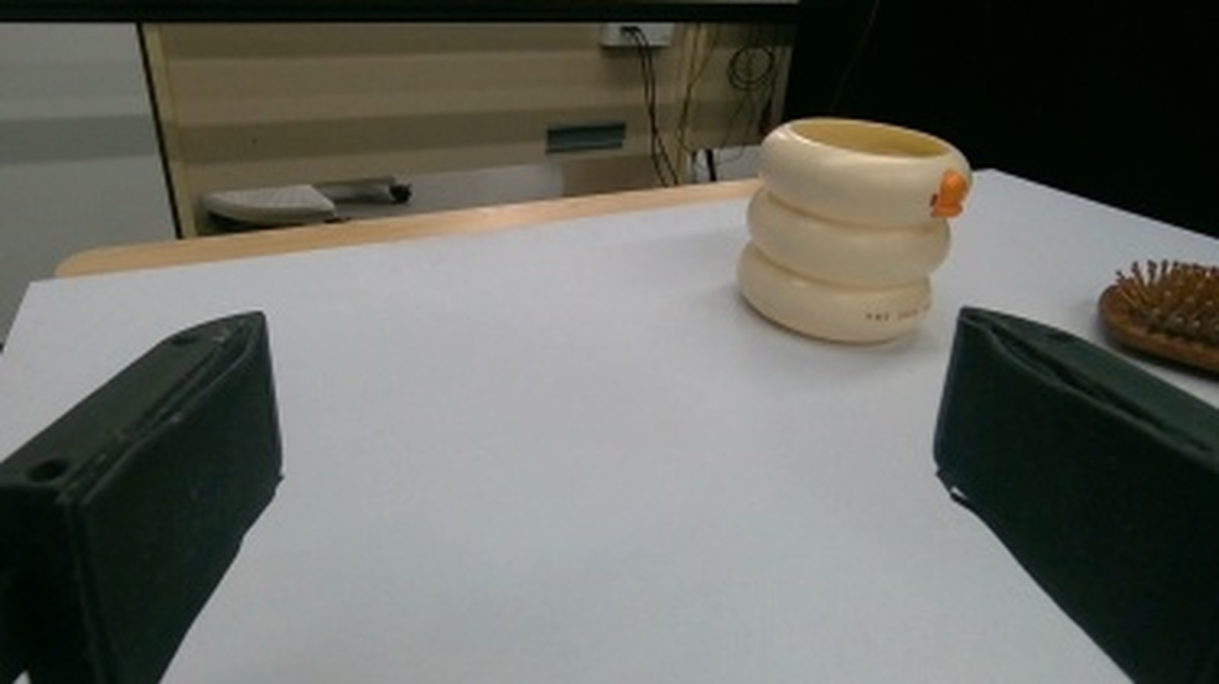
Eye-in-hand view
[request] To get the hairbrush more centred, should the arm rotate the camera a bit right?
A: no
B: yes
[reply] B: yes
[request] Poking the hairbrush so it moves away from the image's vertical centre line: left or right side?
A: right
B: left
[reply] B: left
